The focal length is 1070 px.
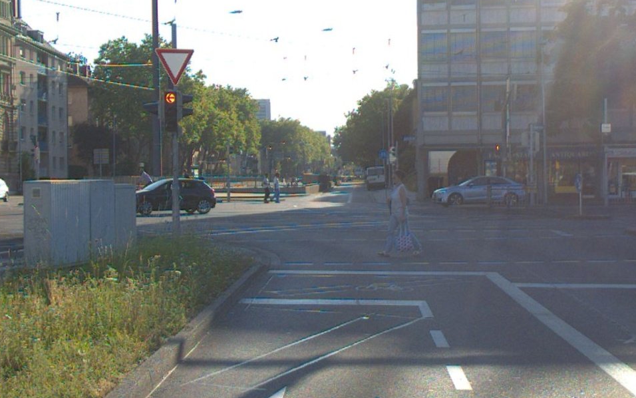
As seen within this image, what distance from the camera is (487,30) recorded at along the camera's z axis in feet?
213

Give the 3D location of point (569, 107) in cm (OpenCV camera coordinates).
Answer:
(1439, -496, 6106)

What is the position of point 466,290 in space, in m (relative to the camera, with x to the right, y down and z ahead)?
(2.02, 1.19, 14.59)

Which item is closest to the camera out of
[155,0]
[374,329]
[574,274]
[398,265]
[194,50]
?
[374,329]

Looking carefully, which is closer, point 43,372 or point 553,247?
point 43,372

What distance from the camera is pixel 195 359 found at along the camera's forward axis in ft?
29.8

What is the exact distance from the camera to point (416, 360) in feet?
29.8

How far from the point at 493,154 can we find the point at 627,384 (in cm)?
5637

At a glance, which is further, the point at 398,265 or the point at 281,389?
the point at 398,265

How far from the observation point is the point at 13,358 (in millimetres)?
8155

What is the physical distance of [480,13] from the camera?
65.2 m

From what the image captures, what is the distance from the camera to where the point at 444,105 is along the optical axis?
65.5m

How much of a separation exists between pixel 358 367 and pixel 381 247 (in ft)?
46.2

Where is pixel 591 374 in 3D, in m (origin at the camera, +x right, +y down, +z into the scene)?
(2.17, 1.33, 8.52)

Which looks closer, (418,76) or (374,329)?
(374,329)

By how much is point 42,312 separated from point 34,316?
717 mm

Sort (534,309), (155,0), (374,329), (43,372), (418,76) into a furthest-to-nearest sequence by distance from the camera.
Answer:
(418,76), (155,0), (534,309), (374,329), (43,372)

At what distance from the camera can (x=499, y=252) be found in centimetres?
2142

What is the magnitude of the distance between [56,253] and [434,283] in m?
5.35

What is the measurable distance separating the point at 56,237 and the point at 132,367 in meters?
6.07

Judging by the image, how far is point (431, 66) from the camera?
215 feet

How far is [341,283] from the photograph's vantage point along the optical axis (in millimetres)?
15553

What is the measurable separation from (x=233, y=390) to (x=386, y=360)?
5.66 feet
